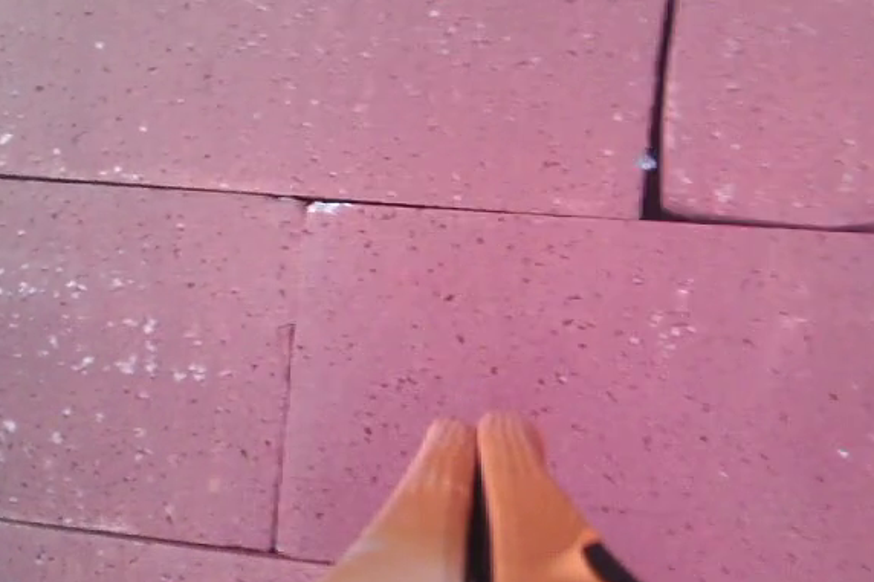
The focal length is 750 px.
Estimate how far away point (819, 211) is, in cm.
22.6
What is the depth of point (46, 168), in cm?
26.3
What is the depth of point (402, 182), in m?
0.245
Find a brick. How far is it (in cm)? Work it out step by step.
Location: (144, 301)
Edge pixels: (118, 530), (151, 191)
Size in the image = √((151 − 118)² + (530 − 191)²) = 341 px
Real size ≈ 11.7 cm
Depth = focal length × real size / size in the image = 750 × 11.7 / 341 = 25.7 cm
